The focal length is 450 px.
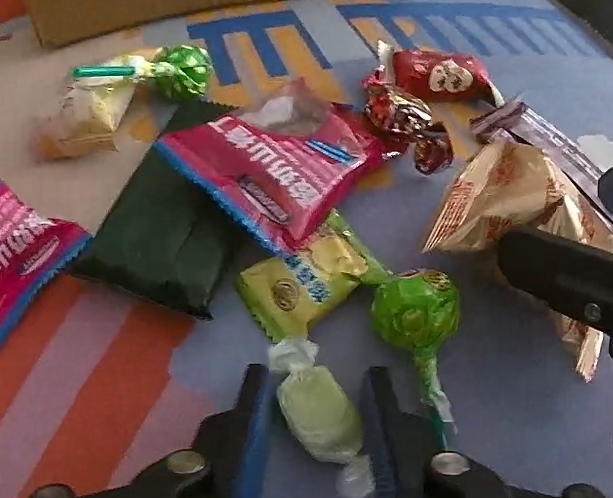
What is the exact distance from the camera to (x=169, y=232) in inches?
5.37

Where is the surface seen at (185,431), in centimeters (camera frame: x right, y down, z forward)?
(-3.4, 5.1, 11.6)

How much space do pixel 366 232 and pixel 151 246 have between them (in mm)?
72

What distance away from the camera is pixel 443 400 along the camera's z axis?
11.7cm

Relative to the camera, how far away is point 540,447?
0.117 metres

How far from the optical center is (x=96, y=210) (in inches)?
6.01

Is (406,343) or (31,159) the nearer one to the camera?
(406,343)

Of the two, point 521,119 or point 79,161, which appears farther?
point 521,119

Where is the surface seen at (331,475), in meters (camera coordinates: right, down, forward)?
(0.007, 0.062, 0.112)

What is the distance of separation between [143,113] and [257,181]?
3.20 inches

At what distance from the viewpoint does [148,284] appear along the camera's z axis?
0.418 feet

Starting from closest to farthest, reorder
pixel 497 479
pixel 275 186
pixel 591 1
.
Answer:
pixel 497 479, pixel 275 186, pixel 591 1

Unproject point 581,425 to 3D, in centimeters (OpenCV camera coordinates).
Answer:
(9.1, 5.8, 12.1)

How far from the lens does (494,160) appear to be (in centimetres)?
14.3

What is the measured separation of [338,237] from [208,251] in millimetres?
40

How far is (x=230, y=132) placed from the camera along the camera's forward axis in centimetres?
13.8

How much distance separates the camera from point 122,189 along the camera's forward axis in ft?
0.517

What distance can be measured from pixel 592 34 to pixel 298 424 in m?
0.343

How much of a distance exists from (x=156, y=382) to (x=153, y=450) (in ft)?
0.067

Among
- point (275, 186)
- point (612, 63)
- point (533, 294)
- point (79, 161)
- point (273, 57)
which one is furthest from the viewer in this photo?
point (612, 63)

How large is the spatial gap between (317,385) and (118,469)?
0.063 metres

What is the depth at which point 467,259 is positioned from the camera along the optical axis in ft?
0.496
